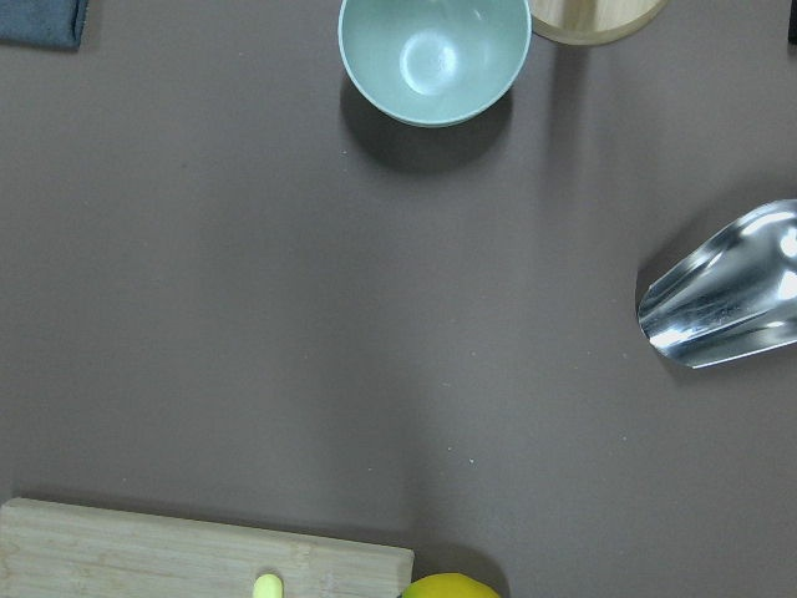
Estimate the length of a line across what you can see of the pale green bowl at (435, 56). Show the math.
Physical size ≈ 12.6 cm
Opposite edges: (343, 64), (523, 64)
Size in pixels = 523 - 343 = 180 px
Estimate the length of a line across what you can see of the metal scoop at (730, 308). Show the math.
Physical size ≈ 8.9 cm
Opposite edges: (711, 237), (743, 356)
Size in pixels = sqrt((743 - 711)^2 + (356 - 237)^2) = 123 px
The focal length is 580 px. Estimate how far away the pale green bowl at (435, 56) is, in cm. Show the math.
Depth = focal length * physical size / size in pixels = 580 * 12.6 / 180 = 40.6 cm
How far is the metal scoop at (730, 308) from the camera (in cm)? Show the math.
Depth = focal length * physical size / size in pixels = 580 * 8.9 / 123 = 42.0 cm
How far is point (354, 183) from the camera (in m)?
0.457
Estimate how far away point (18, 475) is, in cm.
46.9
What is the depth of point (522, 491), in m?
0.443
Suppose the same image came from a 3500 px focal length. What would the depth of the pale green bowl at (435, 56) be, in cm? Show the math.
Depth = focal length * physical size / size in pixels = 3500 * 12.6 / 180 = 245.0 cm
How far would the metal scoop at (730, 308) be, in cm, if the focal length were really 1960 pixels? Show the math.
Depth = focal length * physical size / size in pixels = 1960 * 8.9 / 123 = 141.8 cm
